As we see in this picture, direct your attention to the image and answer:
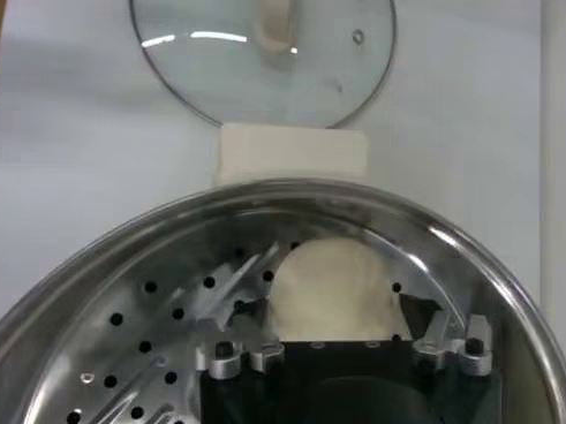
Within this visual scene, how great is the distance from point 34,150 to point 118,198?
8.6 centimetres

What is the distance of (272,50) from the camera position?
1.308 ft

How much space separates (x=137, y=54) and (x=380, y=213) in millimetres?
325

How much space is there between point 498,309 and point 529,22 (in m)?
0.438

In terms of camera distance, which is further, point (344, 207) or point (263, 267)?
point (263, 267)

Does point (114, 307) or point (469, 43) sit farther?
point (469, 43)

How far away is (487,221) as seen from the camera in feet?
1.354

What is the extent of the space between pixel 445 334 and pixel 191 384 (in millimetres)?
146

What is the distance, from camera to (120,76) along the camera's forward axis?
0.391 metres

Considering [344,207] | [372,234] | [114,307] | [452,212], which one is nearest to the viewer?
[344,207]

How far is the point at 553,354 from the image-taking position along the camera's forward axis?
0.171m

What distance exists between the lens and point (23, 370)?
191 millimetres

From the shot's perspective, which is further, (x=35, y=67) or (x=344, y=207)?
(x=35, y=67)

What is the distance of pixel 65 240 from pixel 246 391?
29.6 cm

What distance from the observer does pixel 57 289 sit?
0.156 m

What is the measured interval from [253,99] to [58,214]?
0.213m

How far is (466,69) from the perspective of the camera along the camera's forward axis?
430 millimetres

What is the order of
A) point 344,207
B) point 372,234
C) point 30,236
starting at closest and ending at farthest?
point 344,207 → point 372,234 → point 30,236

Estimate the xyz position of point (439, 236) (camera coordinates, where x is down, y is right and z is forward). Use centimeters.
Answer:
(1.2, 7.7, 18.0)

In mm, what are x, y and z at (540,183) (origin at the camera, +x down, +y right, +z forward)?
(-34, 306, 425)

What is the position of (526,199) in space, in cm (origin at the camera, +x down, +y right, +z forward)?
(-1.4, 28.5, 42.0)

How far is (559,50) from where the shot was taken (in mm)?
440

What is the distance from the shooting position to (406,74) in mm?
421
